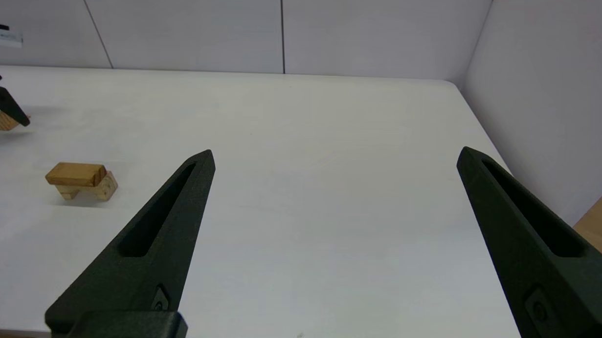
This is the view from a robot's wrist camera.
**Question:** Which sits closer to the camera, point [498, 60] or the stacked blocks seen at [80, 181], in this frame?
(1) the stacked blocks seen at [80, 181]
(2) point [498, 60]
**Answer:** (1)

**Question:** Point [512, 85]: more than 21 cm from the lens or not?
(1) Yes
(2) No
**Answer:** (1)

**Question:** What's the depth to point [366, 44]?
(1) 122.1 cm
(2) 238.6 cm
(3) 466.1 cm
(4) 62.5 cm
**Answer:** (4)

**Question:** How much extra depth does point [215, 100] have over point [249, 311]?
(1) 53.1 cm
(2) 30.7 cm
**Answer:** (2)

**Question:** Find the depth of point [124, 259].
(1) 7.4 cm
(2) 11.6 cm
(3) 18.2 cm
(4) 28.6 cm
**Answer:** (1)

